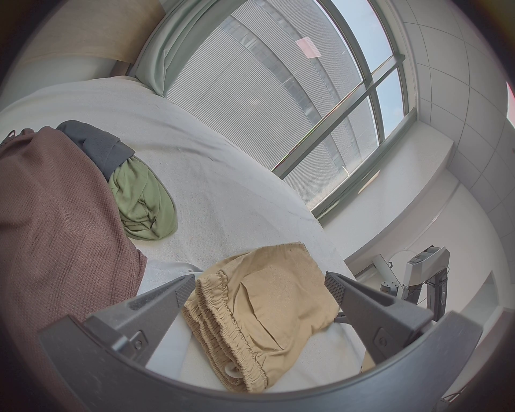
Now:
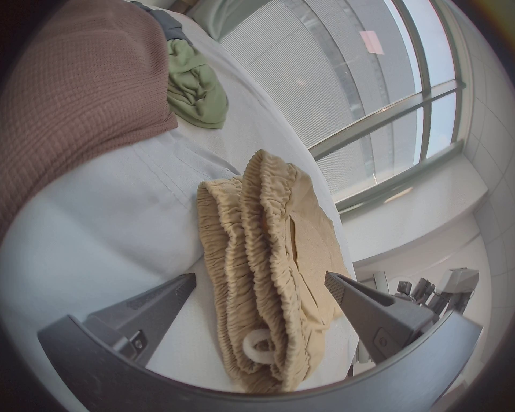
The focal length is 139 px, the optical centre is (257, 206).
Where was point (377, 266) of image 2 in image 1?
[373, 251]
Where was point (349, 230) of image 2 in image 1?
[333, 231]
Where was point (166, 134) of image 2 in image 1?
[143, 270]
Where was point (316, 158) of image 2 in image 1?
[283, 176]
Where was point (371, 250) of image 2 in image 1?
[361, 241]
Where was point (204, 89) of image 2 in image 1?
[153, 214]
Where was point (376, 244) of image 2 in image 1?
[363, 234]
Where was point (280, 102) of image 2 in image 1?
[234, 136]
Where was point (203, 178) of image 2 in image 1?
hidden
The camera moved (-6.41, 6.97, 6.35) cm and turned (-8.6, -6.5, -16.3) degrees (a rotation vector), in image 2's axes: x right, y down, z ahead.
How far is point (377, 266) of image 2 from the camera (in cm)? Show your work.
Same point in image 1: (373, 251)
Lens distortion: too large to triangulate
Estimated depth ~ 171.0 cm
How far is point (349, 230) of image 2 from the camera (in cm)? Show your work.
Same point in image 1: (333, 231)
Lens distortion: too large to triangulate
Estimated depth ~ 179.7 cm
